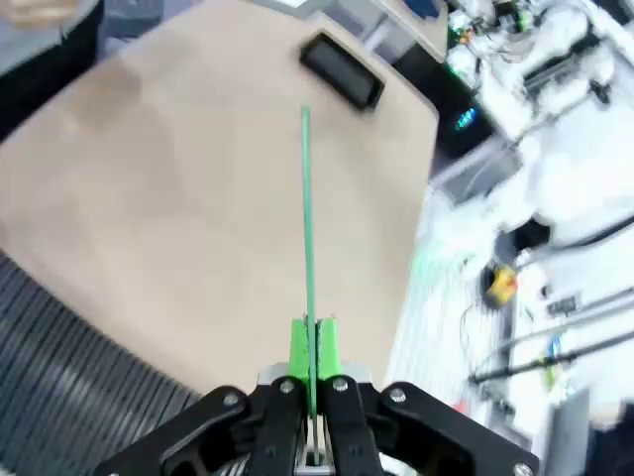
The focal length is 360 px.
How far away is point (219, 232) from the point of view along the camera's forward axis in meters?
0.426

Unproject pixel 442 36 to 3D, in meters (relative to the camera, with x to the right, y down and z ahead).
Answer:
(0.707, -1.161, 1.694)

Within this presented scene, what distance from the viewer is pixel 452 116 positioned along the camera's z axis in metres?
2.411

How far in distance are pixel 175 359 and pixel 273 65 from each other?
0.518 meters

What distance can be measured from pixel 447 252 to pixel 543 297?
599mm

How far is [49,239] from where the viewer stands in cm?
30.2

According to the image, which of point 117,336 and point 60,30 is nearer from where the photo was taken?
point 117,336

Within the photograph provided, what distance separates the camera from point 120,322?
32.1cm

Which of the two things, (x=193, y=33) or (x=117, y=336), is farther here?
(x=193, y=33)

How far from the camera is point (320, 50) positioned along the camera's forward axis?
0.682 metres

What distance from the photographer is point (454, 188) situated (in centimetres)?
244.7

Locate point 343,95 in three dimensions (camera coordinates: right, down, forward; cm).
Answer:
(5.4, -29.4, 67.2)

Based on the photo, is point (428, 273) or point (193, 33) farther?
point (428, 273)

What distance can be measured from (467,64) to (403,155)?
1282 mm

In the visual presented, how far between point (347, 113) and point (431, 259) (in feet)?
1.413

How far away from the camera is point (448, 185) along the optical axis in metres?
2.381

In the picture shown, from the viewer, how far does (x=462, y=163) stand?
7.116 ft
